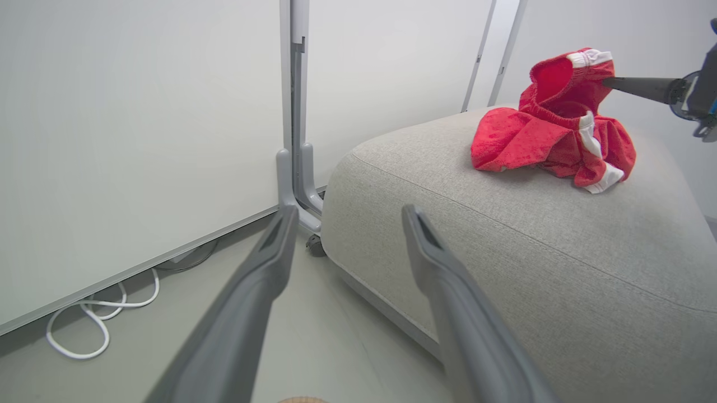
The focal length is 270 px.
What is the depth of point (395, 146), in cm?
47.0
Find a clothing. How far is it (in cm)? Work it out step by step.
Location: (553, 135)
Endpoints: (549, 171), (574, 52)
Span in the image = sqrt((574 - 549)^2 + (171 - 52)^2) = 122 px
Actual span: about 15.3 cm
Distance = focal length * actual span / span in the image = 270 * 15.3 / 122 = 33.9 cm
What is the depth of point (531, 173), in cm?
38.1
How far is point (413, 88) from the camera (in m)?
1.037
